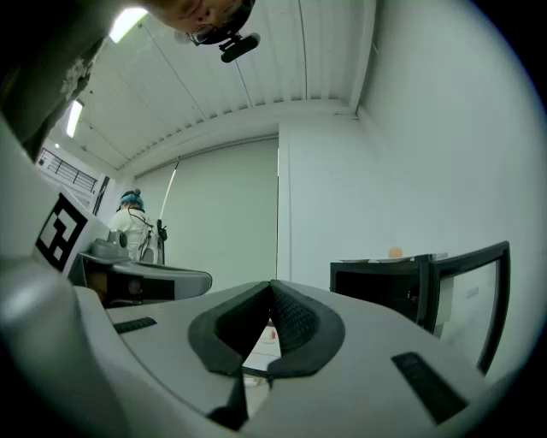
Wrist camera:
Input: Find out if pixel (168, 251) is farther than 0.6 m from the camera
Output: yes
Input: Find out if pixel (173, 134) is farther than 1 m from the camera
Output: yes
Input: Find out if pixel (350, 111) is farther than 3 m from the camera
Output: no
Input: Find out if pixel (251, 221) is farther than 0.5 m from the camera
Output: yes
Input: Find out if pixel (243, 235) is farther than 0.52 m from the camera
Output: yes
